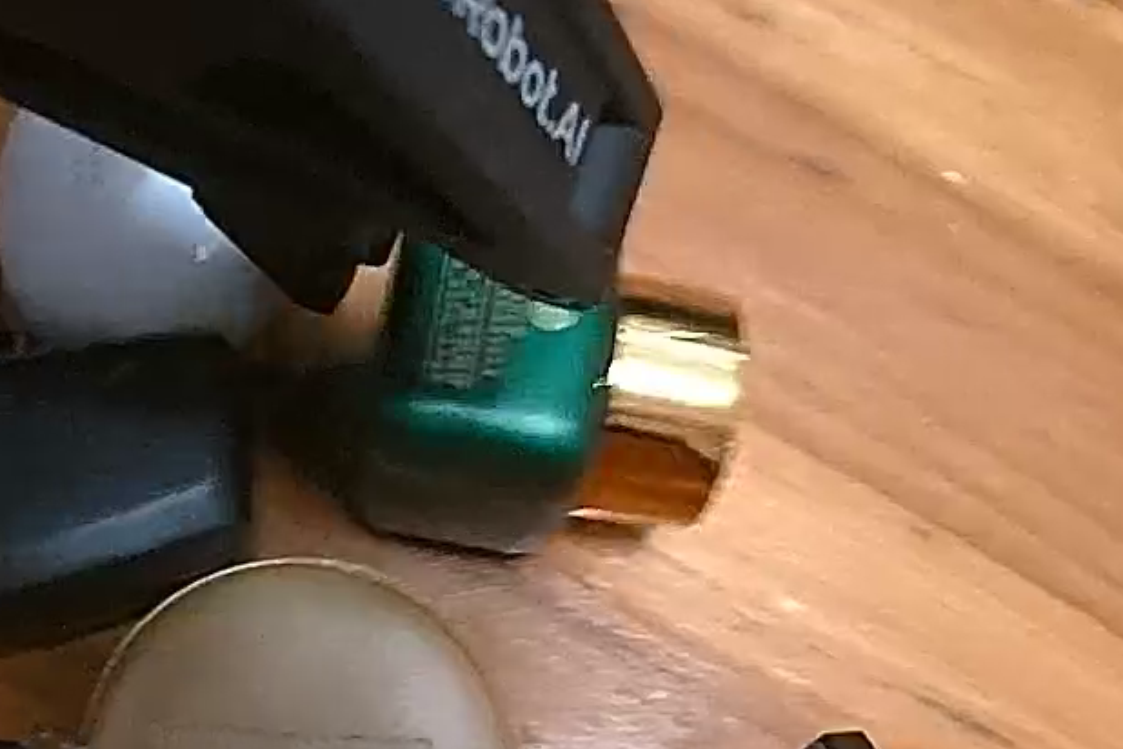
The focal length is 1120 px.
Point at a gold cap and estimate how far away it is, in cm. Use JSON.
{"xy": [676, 344], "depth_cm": 12.7}
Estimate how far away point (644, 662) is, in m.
0.15
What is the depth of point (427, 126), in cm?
6.6
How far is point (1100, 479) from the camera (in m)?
0.16
